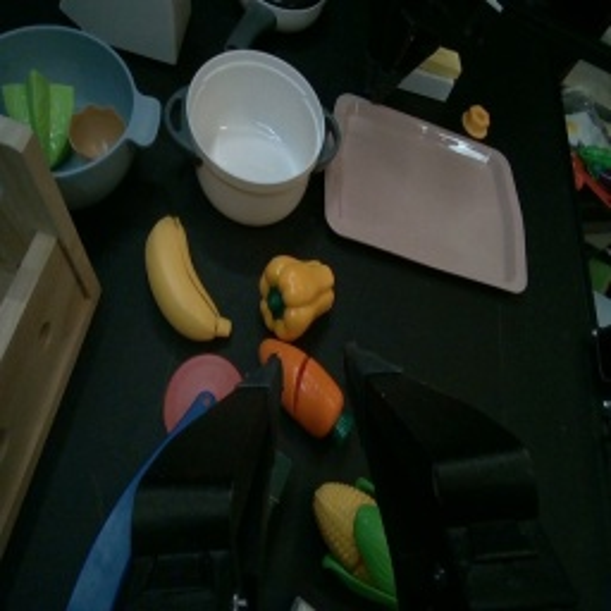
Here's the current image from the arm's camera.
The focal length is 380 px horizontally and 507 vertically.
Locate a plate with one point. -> (x=433, y=187)
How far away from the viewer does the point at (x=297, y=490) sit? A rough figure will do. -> 29 centimetres
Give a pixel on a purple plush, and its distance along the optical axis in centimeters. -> No purple plush visible
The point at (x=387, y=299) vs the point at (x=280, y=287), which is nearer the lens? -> The point at (x=280, y=287)
